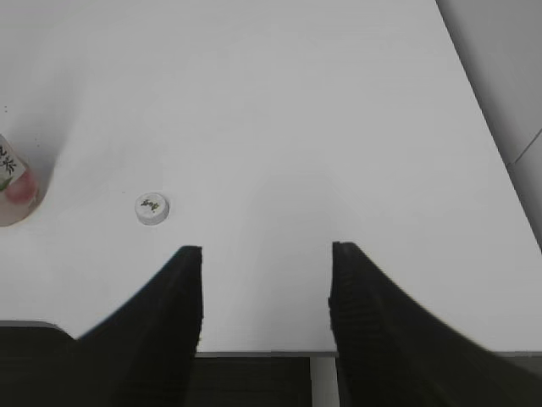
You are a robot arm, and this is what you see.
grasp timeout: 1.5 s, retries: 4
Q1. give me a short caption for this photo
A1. robot gripper over a mostly bare white table

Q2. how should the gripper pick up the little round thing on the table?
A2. pinch it gently by its sides

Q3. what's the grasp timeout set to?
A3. 1.5 s

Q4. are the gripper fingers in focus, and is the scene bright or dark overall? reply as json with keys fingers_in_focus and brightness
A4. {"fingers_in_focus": false, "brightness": "bright"}

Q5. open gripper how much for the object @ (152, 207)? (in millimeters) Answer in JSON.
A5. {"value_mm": 29}

